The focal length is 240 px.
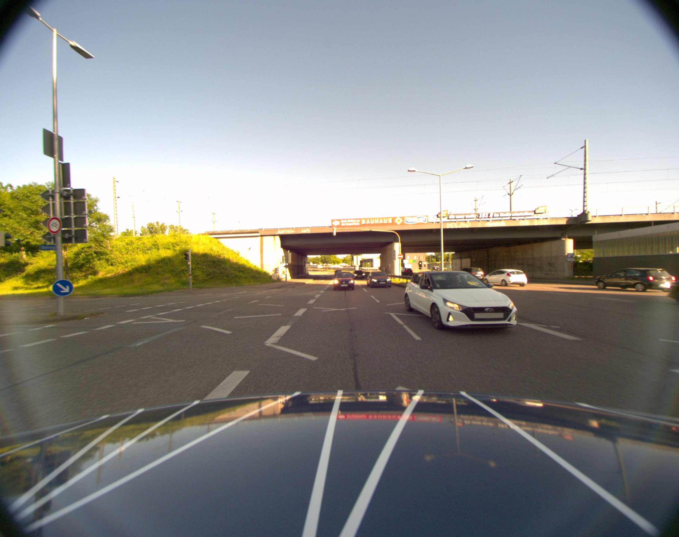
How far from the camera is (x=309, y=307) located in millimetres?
10611

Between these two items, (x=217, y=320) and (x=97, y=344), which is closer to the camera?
(x=97, y=344)

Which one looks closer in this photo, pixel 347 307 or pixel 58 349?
pixel 58 349

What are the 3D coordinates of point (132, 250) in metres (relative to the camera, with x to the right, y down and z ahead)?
(-24.97, -2.47, 28.61)

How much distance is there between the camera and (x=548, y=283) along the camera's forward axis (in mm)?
24022

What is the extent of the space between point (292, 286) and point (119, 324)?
1685 centimetres

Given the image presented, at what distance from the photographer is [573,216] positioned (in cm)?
2694

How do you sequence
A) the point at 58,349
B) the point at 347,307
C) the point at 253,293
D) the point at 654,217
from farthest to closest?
the point at 654,217, the point at 253,293, the point at 347,307, the point at 58,349

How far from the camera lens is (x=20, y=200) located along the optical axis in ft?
55.8

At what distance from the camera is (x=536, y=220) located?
1078 inches

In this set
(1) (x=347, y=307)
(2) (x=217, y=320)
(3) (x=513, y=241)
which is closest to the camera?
(2) (x=217, y=320)

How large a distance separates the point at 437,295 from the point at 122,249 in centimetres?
3758

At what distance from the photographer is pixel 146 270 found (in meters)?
25.1

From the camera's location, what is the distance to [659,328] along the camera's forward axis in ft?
20.0

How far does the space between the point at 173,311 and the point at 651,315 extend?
690 inches

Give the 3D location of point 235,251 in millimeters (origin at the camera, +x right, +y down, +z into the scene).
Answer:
(-14280, -2648, 32362)

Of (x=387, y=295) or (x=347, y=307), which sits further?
(x=387, y=295)

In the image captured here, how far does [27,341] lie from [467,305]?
11.4 m

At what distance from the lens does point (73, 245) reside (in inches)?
339

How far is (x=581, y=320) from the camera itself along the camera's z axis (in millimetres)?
7211

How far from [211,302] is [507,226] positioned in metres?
31.2

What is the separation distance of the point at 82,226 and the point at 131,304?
6.04m

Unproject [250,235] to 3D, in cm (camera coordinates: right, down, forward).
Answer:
(-1213, -481, 3199)
